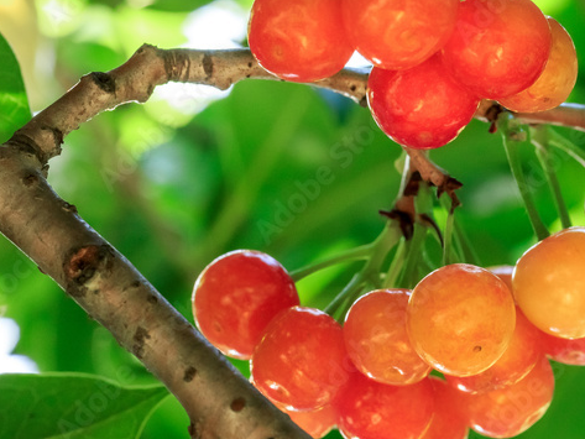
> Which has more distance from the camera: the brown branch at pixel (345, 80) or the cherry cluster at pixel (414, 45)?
the brown branch
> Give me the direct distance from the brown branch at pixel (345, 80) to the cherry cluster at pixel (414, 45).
4.6 cm
